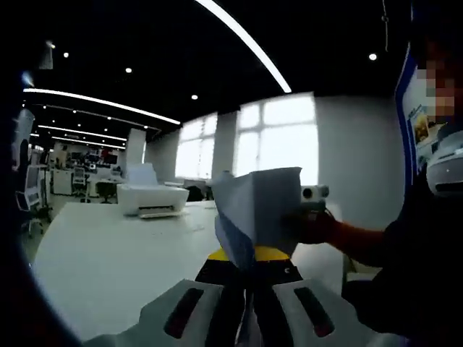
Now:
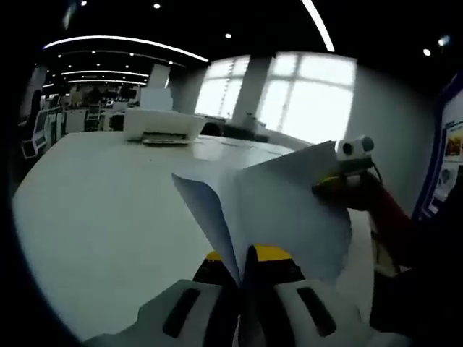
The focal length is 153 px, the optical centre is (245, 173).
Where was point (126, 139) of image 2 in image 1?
[123, 214]
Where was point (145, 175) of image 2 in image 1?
[154, 247]
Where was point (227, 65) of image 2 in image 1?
[198, 125]
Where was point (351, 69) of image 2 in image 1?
[310, 103]
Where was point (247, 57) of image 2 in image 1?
[215, 115]
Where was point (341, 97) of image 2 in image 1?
[306, 133]
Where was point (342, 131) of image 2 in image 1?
[315, 165]
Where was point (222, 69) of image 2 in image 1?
[194, 130]
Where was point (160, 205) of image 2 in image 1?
[174, 267]
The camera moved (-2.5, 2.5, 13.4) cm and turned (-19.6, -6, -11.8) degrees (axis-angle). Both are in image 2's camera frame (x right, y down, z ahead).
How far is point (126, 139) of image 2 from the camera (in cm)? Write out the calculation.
Same point in image 1: (123, 214)
Lens distortion: too large to triangulate
Estimated depth ~ 53.3 cm
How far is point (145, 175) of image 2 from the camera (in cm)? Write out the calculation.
Same point in image 1: (154, 247)
Lens distortion: too large to triangulate
Estimated depth ~ 31.6 cm
